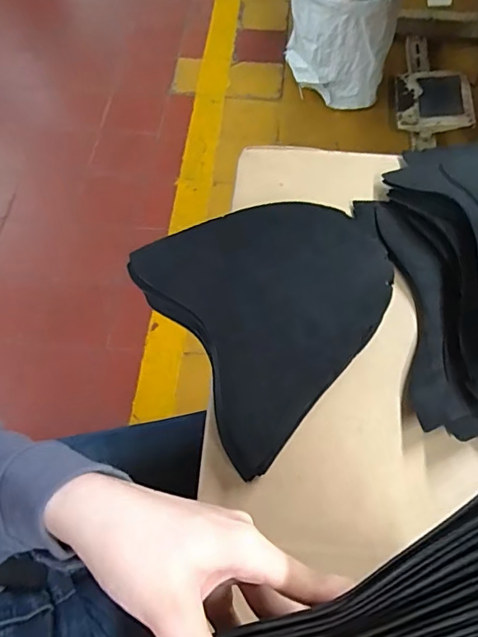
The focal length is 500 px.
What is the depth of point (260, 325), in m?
0.470
